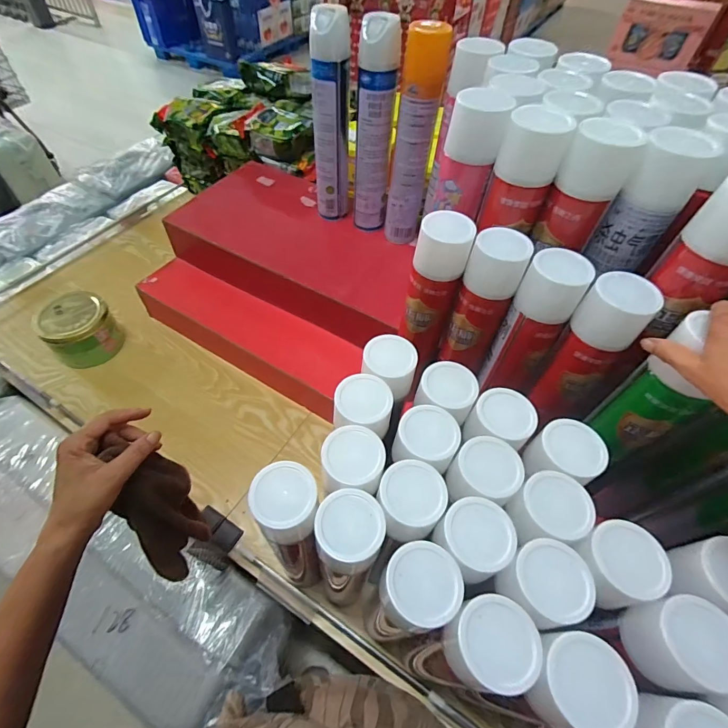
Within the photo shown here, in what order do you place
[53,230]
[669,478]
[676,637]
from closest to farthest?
1. [676,637]
2. [669,478]
3. [53,230]

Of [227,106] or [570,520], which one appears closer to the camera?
[570,520]

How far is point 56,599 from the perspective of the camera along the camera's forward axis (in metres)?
0.350

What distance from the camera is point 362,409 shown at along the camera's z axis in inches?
16.64

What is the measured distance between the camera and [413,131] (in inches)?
26.08

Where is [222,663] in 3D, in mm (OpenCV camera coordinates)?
(-258, 544, 705)

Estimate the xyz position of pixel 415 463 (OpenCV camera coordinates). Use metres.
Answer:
(0.049, 0.097, 0.387)

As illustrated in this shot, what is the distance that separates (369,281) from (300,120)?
490 millimetres

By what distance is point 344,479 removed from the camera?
37.9 centimetres

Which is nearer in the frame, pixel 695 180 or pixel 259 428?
pixel 695 180

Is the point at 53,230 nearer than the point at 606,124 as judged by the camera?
No

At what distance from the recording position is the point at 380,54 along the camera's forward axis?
0.619 meters

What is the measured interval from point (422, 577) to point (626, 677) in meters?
0.157

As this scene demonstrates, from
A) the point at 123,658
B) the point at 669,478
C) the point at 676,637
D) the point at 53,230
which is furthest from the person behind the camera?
the point at 53,230

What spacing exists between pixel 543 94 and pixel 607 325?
26.4cm

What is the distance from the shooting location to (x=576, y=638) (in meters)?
0.311

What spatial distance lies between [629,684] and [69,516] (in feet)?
1.543

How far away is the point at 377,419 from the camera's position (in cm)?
41.9

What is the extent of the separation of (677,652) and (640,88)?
0.567 meters

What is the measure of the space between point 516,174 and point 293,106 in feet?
2.662

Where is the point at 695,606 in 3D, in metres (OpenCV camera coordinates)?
(0.259, 0.190, 0.322)

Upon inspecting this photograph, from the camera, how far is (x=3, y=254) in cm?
159.7

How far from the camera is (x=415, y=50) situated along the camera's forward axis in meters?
0.584
